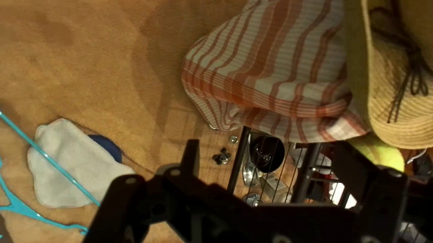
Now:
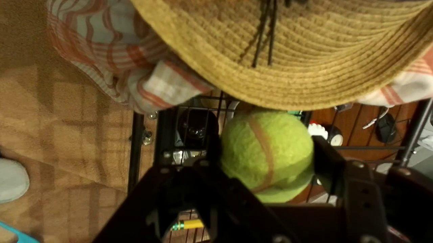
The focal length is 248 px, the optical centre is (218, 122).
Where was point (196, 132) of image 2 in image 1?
[264, 157]
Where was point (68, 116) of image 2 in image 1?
[173, 136]
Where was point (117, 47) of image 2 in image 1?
[306, 106]
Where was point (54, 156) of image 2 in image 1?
[158, 166]
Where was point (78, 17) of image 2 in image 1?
[259, 80]
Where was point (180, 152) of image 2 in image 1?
[249, 173]
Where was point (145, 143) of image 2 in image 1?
[224, 162]
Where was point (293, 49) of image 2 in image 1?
[406, 113]
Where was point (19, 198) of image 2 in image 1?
hidden
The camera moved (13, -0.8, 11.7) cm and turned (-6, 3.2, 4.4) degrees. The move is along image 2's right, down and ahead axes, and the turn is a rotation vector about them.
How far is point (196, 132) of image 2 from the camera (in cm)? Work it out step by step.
In image 1: (264, 157)
Lens distortion: small
With the camera's turn undone = (264, 157) rotated by (6, -3.2, -4.4) degrees = (251, 128)
Parallax in x = 251 - 196 = 55 px
Pixels from centre = 251 - 218 = 33 px
Depth = (focal length * move right - pixels from centre * move ahead) / parallax = (248 * 13 - 33 * 11.7) / 55 = (3224 - 386.1) / 55 = 2837.9 / 55 = 51.6 cm
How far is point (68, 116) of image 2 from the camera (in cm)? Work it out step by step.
In image 1: (173, 136)
Lens distortion: small
With the camera's turn undone = (173, 136) rotated by (6, -3.2, -4.4) degrees = (159, 114)
Parallax in x = 159 - 68 = 91 px
Pixels from centre = 159 - 218 = -59 px
Depth = (focal length * move right - pixels from centre * move ahead) / parallax = (248 * 13 - (-59) * 11.7) / 91 = (3224 - (-690.3)) / 91 = 3914.3 / 91 = 43.0 cm
